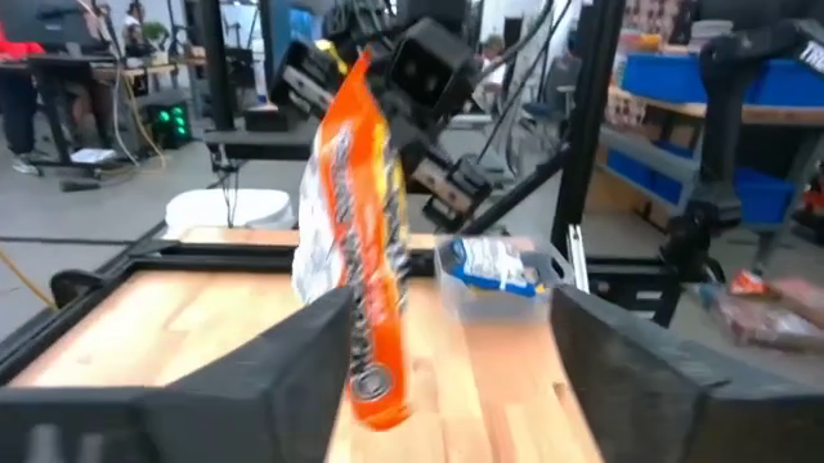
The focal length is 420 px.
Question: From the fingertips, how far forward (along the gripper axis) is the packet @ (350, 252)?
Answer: 4.3 cm

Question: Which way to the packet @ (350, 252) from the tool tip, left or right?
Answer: left

